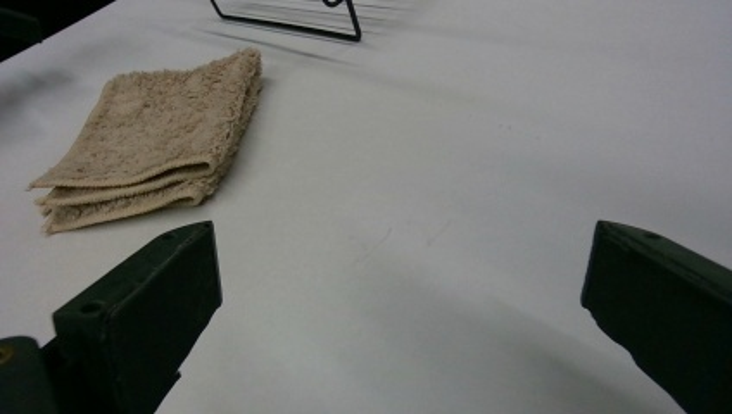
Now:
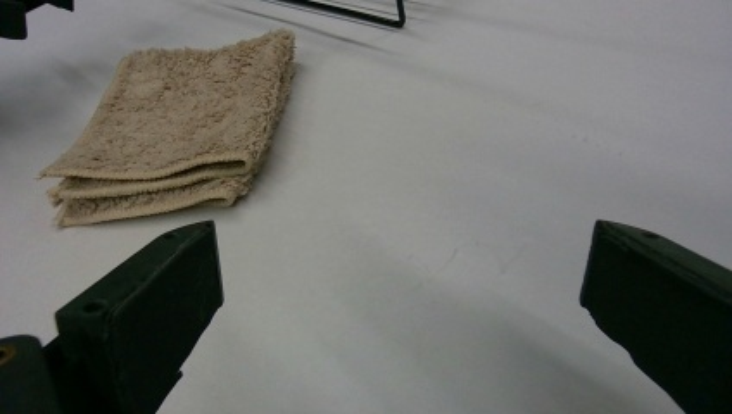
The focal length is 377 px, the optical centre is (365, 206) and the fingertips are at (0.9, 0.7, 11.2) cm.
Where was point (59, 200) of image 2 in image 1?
[49, 210]
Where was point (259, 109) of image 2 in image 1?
[224, 118]
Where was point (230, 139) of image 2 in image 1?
[197, 145]
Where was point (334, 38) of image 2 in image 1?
[298, 54]
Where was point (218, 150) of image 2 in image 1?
[186, 155]
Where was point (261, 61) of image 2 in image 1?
[229, 77]
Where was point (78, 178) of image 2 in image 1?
[64, 188]
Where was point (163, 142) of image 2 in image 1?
[140, 152]
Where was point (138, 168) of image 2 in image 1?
[117, 176]
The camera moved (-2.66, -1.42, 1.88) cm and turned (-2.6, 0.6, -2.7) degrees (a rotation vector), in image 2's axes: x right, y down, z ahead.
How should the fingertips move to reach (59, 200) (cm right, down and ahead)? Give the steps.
Same point in image 1: (49, 210)
Lens distortion: small
Without the rotation = (49, 210) rotated by (2.6, -0.6, 2.7) degrees = (42, 178)
Shift in y = 178 - 200 = -22 px
Pixels from centre = 178 - 206 = -28 px
Depth = (focal length × move down - pixels from centre × move ahead) / shift = (377 × (-1.42) - (-28) × 1.88) / (-22) = (-535.34 - (-52.64)) / (-22) = -482.7 / (-22) = 21.9 cm
Right of the camera ≈ -18.0 cm
Down from the camera ≈ -0.3 cm
Offset = (right, down, depth) - fingertips = (-18.0, -0.3, 21.9) - (0.9, 0.7, 11.2) = (-18.9, -1.0, 10.7) cm
Between the fingers? no
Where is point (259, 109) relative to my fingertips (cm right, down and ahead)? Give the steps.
Same point in image 1: (224, 118)
Lens distortion: small
Without the rotation = (224, 118) rotated by (2.6, -0.6, 2.7) degrees = (223, 93)
Shift in x = 223 - 259 = -36 px
Pixels from centre = 223 - 365 = -142 px
Depth = (focal length × move right - pixels from centre × move ahead) / shift = (377 × (-2.66) - (-142) × 1.88) / (-36) = (-1002.82 - (-266.96)) / (-36) = -735.86 / (-36) = 20.4 cm
Right of the camera = (x - centre x) × depth / focal length = (259 - 365) × 20.4 / 377 = -5.7 cm
Down from the camera = (y - centre y) × depth / focal length = (109 - 206) × 20.4 / 377 = -5.2 cm
Offset = (right, down, depth) - fingertips = (-5.7, -5.2, 20.4) - (0.9, 0.7, 11.2) = (-6.6, -5.9, 9.2) cm
Between the fingers? no
